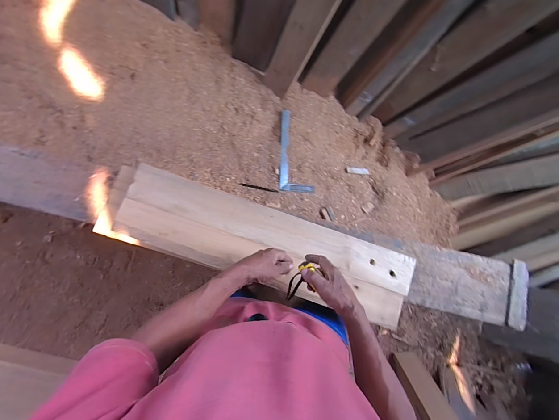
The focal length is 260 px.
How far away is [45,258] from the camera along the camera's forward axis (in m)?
1.32

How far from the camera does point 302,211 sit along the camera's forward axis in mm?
933

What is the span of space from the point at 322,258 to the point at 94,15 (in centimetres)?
109.1

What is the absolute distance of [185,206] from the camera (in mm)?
686

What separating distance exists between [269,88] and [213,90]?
20.6 cm

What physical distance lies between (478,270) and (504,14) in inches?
26.72

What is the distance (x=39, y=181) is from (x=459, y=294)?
1275 mm

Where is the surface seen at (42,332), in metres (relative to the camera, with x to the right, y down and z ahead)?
(-1.133, 0.584, 1.240)

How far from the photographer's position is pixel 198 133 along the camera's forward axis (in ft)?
3.09

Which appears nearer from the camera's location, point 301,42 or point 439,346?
point 301,42

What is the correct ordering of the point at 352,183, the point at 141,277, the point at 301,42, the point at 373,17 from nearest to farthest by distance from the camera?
the point at 373,17
the point at 301,42
the point at 352,183
the point at 141,277

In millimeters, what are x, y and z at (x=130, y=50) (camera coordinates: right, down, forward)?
(-529, -565, 920)

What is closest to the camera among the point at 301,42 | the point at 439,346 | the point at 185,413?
the point at 185,413

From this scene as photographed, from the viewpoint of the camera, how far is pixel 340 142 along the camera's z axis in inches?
41.55

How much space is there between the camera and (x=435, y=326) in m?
1.20

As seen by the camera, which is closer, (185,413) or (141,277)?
(185,413)

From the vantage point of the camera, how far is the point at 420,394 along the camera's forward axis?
0.98m

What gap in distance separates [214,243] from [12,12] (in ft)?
3.72

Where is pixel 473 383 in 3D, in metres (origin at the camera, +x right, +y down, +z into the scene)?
(0.864, 0.769, 1.152)

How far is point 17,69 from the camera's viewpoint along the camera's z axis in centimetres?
90.7

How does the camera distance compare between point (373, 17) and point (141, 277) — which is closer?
point (373, 17)

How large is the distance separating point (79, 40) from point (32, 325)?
4.224 feet

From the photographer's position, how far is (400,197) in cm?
105.6
